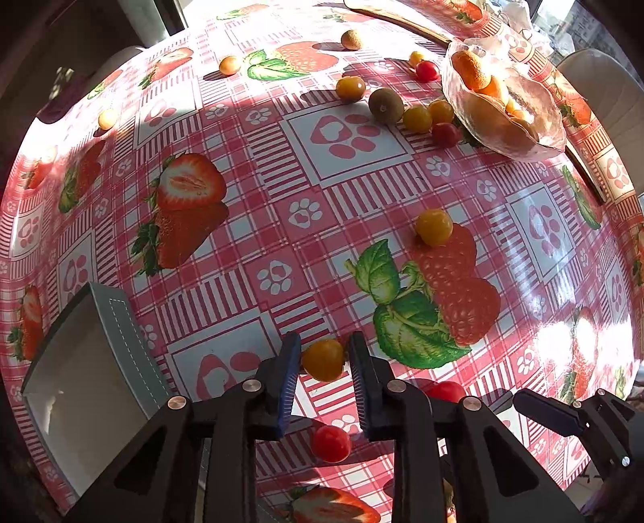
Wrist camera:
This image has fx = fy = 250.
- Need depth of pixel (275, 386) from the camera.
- Approximately 0.075 m.
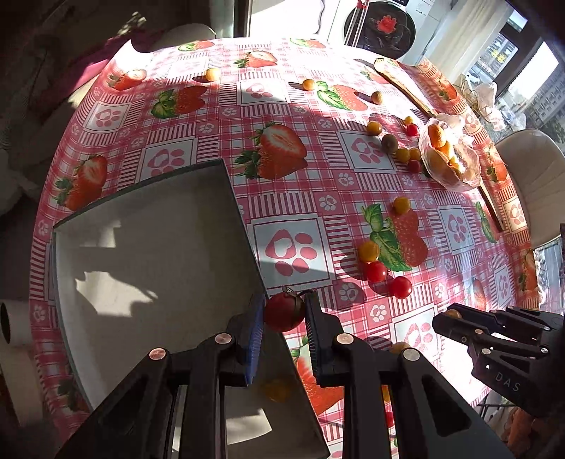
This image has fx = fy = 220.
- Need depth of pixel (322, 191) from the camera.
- Approximately 0.233 m.
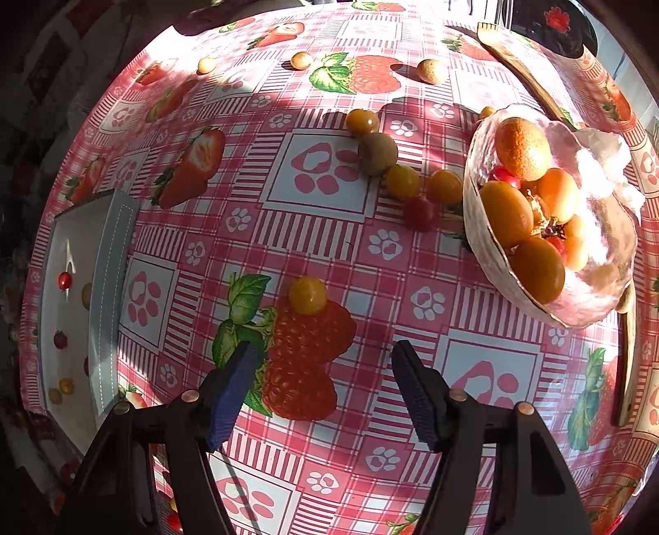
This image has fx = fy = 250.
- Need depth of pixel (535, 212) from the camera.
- Approximately 0.101 m.
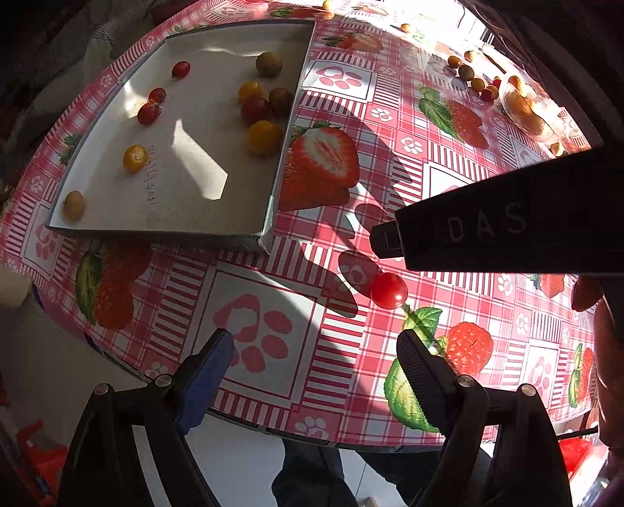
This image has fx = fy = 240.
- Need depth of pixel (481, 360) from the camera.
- Approximately 0.136 m.
